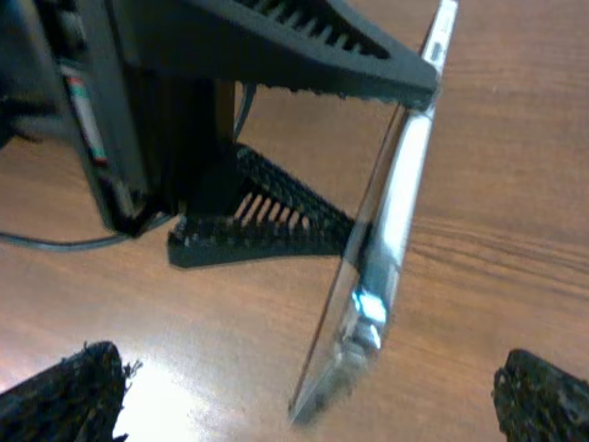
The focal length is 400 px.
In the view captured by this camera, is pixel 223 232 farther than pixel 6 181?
No

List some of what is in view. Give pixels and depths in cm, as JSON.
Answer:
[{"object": "phone", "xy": [357, 312], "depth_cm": 7.6}]

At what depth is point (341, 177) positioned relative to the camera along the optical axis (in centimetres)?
38.2

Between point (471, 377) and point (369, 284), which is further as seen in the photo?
point (471, 377)

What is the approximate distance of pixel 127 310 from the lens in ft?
1.453

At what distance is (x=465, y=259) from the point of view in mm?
312

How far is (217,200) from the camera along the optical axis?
0.174m

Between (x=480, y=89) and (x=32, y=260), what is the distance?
1.872 ft

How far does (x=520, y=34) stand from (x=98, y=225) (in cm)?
50.7

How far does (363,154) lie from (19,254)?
19.05 inches

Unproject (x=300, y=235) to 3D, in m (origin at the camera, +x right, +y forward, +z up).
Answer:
(0.003, 0.166, -0.006)

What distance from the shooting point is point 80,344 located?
45.4 cm

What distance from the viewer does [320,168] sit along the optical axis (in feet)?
1.298

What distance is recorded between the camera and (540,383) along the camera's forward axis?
0.077 m

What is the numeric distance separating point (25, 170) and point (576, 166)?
69.9 cm

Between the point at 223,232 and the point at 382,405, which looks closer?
the point at 223,232

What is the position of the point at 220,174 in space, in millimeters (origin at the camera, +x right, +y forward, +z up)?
(-33, 183, 21)

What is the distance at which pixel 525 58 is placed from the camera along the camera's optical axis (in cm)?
34.2
